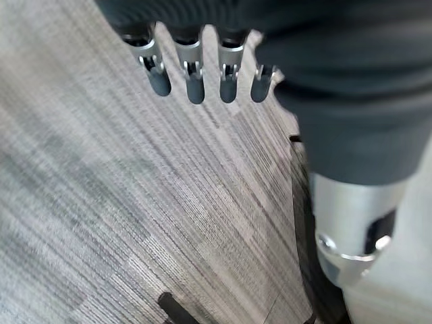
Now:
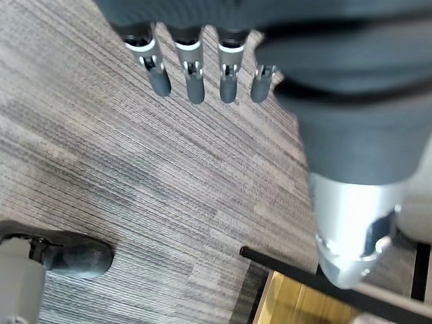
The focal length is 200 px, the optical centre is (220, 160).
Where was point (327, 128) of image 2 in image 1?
on the gripper
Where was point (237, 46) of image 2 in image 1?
on the gripper
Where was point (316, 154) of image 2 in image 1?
on the gripper
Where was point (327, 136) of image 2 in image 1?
on the gripper
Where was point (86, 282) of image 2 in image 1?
out of view
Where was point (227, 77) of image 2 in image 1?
on the gripper
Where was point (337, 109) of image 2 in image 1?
on the gripper
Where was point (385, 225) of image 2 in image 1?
on the gripper
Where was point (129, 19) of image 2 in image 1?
on the gripper
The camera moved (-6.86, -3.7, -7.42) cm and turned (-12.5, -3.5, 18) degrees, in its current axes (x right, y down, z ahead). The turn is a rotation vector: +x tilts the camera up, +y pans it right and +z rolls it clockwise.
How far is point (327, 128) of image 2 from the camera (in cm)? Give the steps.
Same point in image 1: it moves with the camera, so can't triangulate
Depth ≈ 6.0 cm
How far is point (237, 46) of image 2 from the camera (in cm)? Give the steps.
Same point in image 1: it moves with the camera, so can't triangulate
Depth ≈ 11.7 cm
